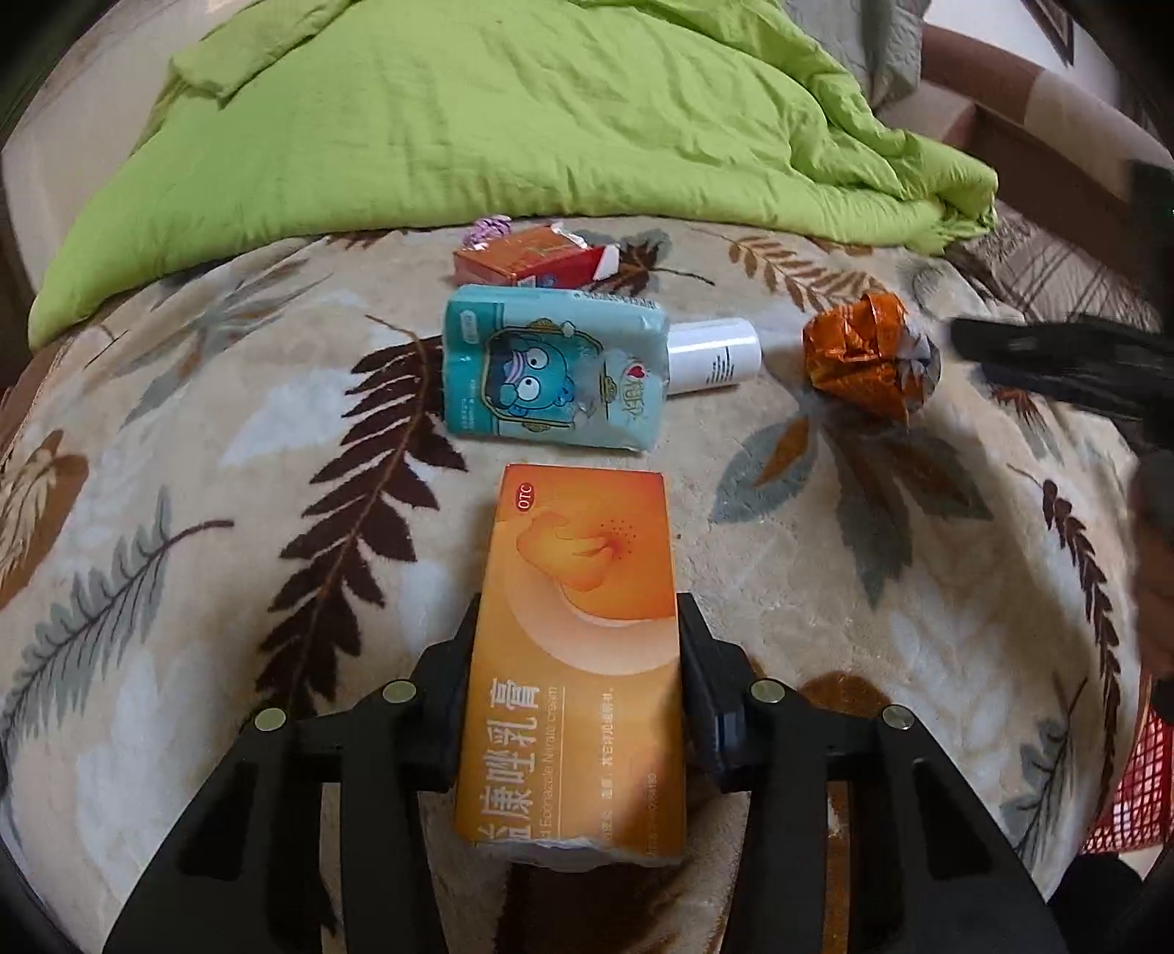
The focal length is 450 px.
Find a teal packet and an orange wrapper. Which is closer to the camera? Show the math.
Teal packet: pixel (560, 365), depth ≈ 15.0 cm
Orange wrapper: pixel (862, 352), depth ≈ 17.9 cm
Compare the depths: 15.0 < 17.9
Answer: teal packet
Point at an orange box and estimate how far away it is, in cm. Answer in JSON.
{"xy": [572, 756], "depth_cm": 7.7}
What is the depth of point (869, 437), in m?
0.188
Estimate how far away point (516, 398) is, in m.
0.154
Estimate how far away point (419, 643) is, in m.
0.117
